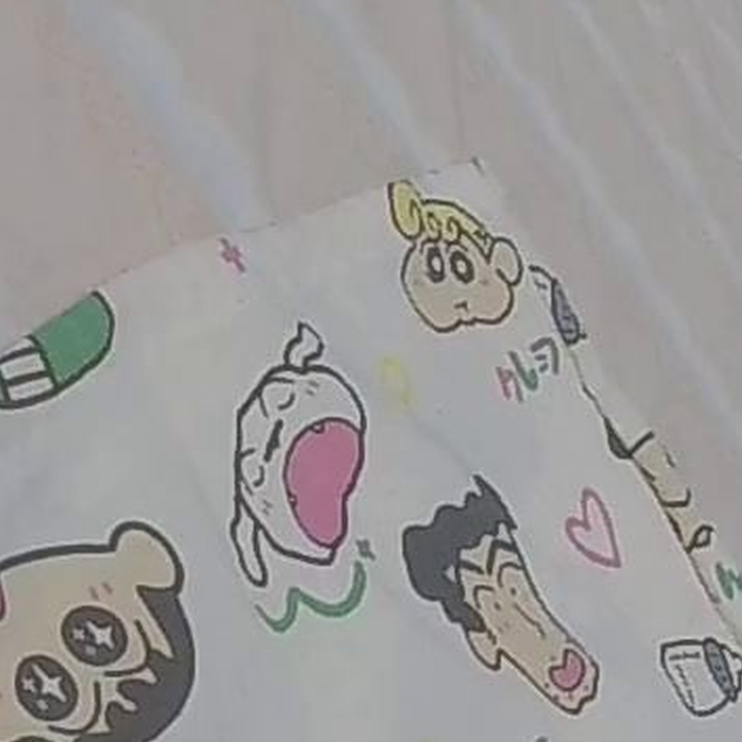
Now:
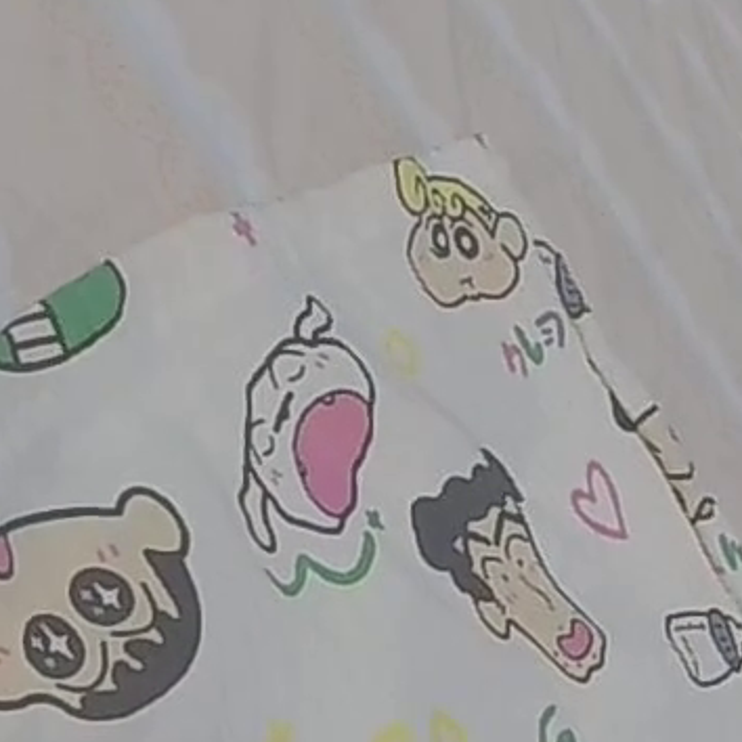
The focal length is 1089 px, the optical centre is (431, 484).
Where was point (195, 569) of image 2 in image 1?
[189, 605]
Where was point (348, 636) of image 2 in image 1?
[340, 670]
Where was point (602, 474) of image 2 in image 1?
[597, 501]
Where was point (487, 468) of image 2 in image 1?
[479, 496]
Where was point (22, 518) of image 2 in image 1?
[13, 557]
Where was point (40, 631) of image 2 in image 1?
[32, 673]
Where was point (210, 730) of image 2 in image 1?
out of view
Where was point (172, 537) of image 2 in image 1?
[166, 573]
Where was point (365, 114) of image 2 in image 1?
[362, 140]
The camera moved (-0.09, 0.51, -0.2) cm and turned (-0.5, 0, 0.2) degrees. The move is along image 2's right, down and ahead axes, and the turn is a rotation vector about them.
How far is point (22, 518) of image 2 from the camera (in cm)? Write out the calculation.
Same point in image 1: (13, 557)
Lens distortion: too large to triangulate
Estimated depth ≈ 17.1 cm
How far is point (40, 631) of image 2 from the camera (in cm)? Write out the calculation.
Same point in image 1: (32, 673)
Lens distortion: too large to triangulate
Estimated depth ≈ 16.8 cm
